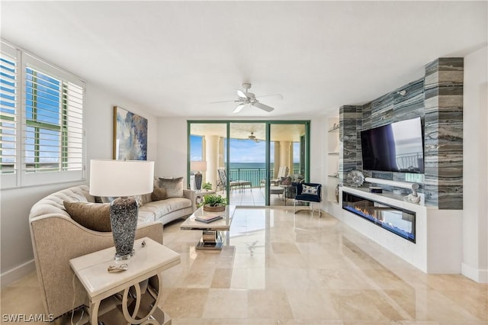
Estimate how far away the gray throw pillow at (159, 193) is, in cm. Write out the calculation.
Edge pixels: (150, 194), (167, 194)
Physical size ≈ 33.5 cm
Size in the image = 167 − 150 = 17 px
Focal length ≈ 200 px
Distance = focal length × physical size / size in the image = 200 × 33.5 / 17 = 394.1 cm
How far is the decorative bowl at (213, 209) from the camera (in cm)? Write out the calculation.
Edge pixels: (203, 208), (225, 208)
Physical size ≈ 36.0 cm
Size in the image = 225 − 203 = 22 px
Distance = focal length × physical size / size in the image = 200 × 36.0 / 22 = 327.3 cm
